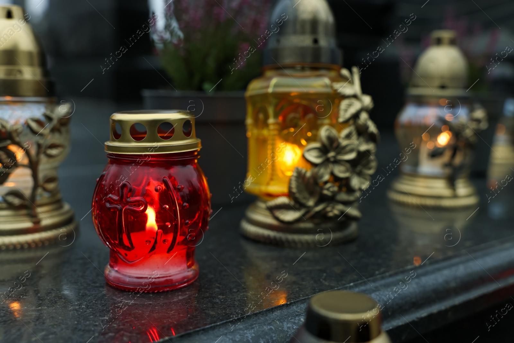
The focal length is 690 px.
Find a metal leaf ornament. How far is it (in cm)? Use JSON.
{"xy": [334, 162], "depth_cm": 57.4}
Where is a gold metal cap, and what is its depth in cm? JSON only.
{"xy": [153, 132], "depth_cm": 47.0}
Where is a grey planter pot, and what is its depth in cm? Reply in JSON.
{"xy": [214, 138], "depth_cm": 69.4}
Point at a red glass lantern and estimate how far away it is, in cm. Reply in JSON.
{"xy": [151, 201], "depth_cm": 47.6}
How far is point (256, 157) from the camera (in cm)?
61.4
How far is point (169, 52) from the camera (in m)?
0.697
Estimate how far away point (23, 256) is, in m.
0.553
